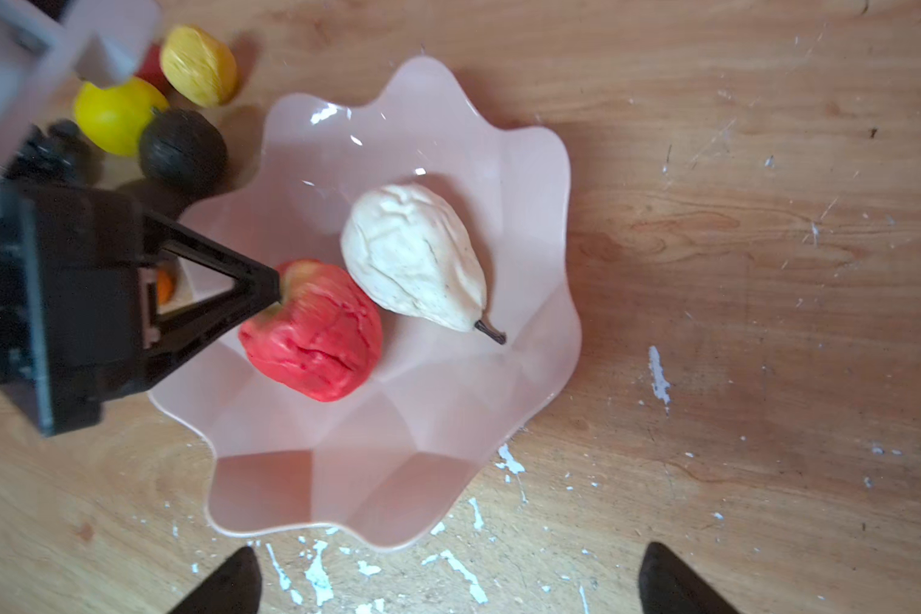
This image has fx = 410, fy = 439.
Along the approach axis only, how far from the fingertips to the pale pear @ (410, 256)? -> 141 millimeters
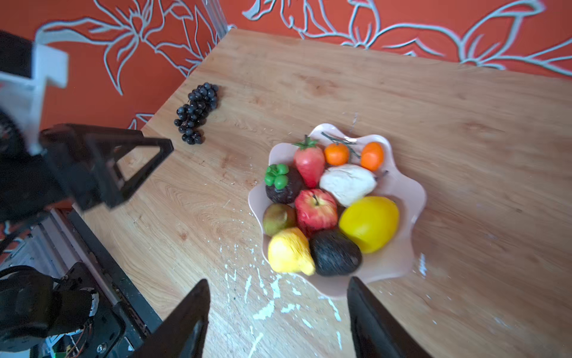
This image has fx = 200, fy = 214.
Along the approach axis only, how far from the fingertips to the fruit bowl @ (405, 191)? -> 186 millimeters
